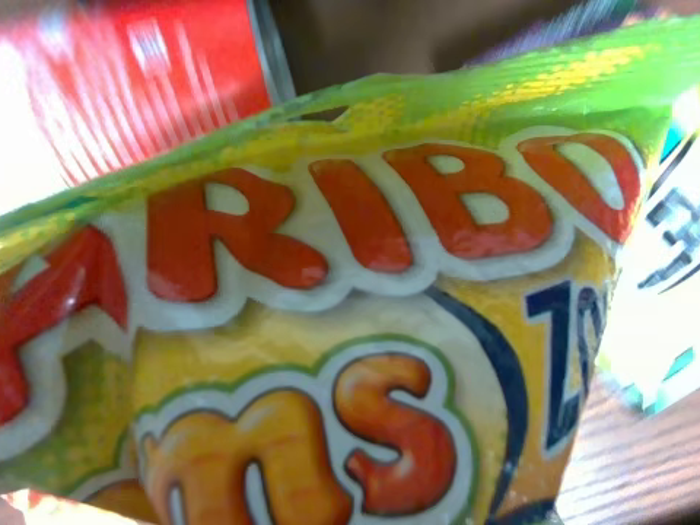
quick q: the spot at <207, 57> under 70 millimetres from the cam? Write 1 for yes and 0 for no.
0
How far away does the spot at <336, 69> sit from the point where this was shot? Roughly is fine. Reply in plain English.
The camera is 190 millimetres from the spot at <336, 69>.
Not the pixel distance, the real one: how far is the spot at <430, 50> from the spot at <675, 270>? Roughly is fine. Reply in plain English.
125 millimetres
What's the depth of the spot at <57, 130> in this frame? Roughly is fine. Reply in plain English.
Close to 136 millimetres.
